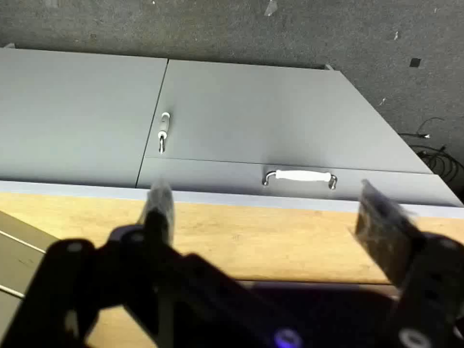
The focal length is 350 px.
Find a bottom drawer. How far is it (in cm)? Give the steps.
Location: (192, 175)
Edges: (140, 172), (450, 190)
Size in pixels = sqrt((450 - 140)^2 + (190 - 172)^2) = 311 px
Real size: about 56.4 cm
Distance from the camera = focal length * real size / size in pixels = 350 * 56.4 / 311 = 63.5 cm
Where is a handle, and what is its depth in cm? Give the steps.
Location: (301, 175)
Edges: (264, 176), (337, 181)
Size in pixels = sqrt((337 - 264)^2 + (181 - 176)^2) = 73 px
Real size: about 12.8 cm
Distance from the camera = focal length * real size / size in pixels = 350 * 12.8 / 73 = 61.4 cm
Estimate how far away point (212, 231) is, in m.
0.599
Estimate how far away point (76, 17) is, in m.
1.029
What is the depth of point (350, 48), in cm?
108.0
